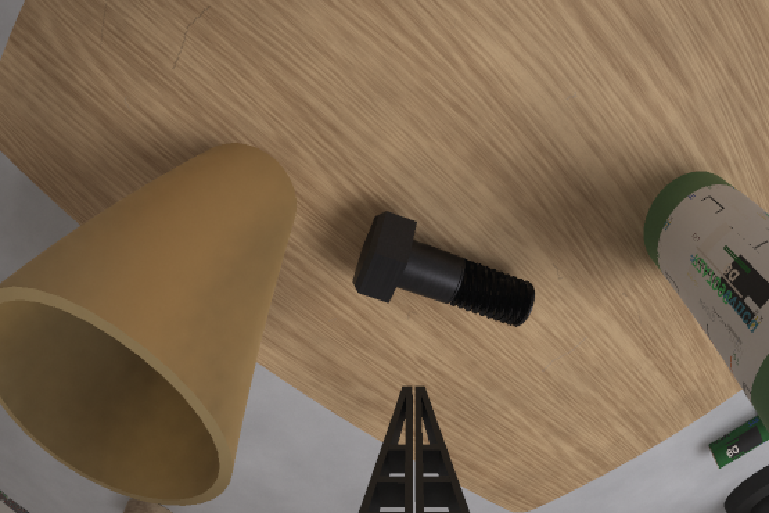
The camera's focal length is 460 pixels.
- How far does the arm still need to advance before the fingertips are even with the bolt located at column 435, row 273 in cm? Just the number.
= 4.5
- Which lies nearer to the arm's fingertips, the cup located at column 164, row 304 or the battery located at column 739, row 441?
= cup
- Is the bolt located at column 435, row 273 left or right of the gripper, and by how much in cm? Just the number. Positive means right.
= +0.8
